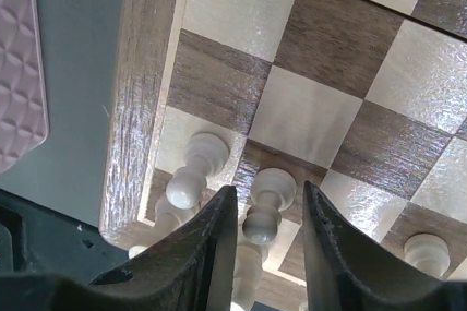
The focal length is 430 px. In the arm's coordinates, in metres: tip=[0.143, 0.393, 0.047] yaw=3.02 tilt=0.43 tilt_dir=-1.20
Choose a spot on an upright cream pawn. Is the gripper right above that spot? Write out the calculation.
Upright cream pawn: pixel (262, 220)
Going straight down, the gripper lands at: (270, 192)
Error right in the picture ≈ 0.001 m
Error up in the picture ≈ -0.001 m
Picture right, in the arm's axes = (cos(yaw), sin(yaw)) = (cos(3.02), sin(3.02)) = (-0.993, 0.121)
Picture up, in the arm's axes = (-sin(yaw), cos(yaw)) = (-0.121, -0.993)
Move = error right × picture right + error up × picture up = 0.001 × (-0.993, 0.121) + (-0.001) × (-0.121, -0.993) = (-0.001, 0.001) m
Target = tip + move = (0.143, 0.393) + (-0.001, 0.001) = (0.142, 0.394) m
Length of the move = √((-0.001)² + 0.001²) = 0.001 m
Lined up (within 0.02 m)? 0.001 < 0.02, so yes
